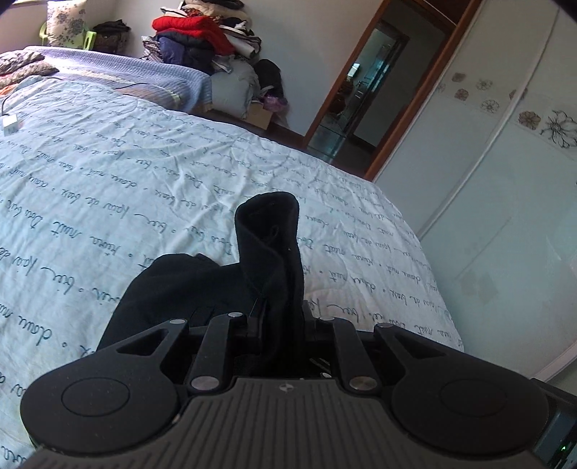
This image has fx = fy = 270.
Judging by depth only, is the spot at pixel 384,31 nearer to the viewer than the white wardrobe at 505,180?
No.
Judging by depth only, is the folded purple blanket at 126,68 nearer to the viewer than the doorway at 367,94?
Yes.
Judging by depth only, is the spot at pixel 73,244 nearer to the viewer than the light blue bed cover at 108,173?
Yes.
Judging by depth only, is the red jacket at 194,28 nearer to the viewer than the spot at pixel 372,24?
Yes.
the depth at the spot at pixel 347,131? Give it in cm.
403 cm.
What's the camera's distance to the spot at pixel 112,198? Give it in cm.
32 cm.
